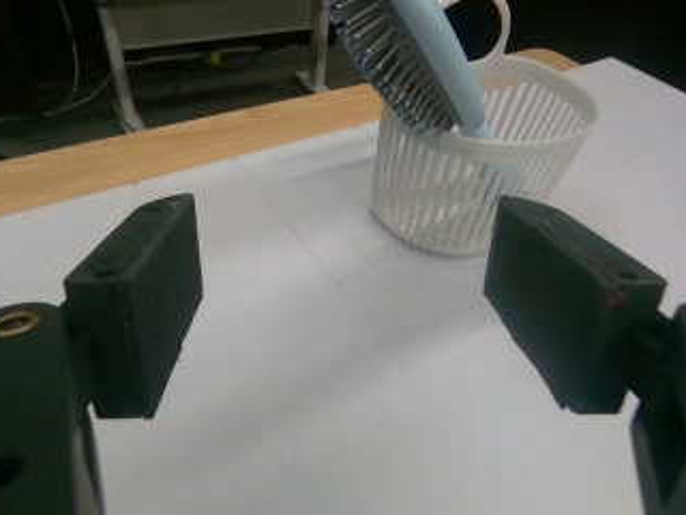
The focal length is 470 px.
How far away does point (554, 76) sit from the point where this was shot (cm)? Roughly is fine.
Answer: 32 centimetres.
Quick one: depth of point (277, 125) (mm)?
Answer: 450 millimetres.
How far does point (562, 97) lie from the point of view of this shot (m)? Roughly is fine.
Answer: 0.32 metres.
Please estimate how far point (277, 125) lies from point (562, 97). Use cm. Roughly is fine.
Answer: 25 centimetres.
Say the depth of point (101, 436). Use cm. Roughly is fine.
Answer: 21 centimetres.
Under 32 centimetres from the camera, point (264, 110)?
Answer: No.
